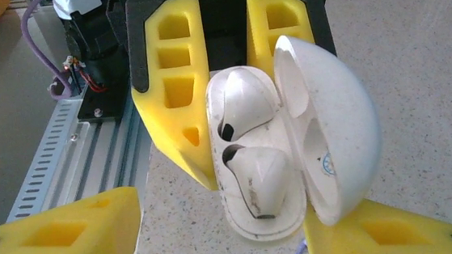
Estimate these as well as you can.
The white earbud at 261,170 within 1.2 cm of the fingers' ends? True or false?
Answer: false
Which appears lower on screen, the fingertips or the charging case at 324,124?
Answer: the fingertips
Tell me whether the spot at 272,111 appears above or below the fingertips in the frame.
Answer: above
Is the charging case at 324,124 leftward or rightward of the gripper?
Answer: right
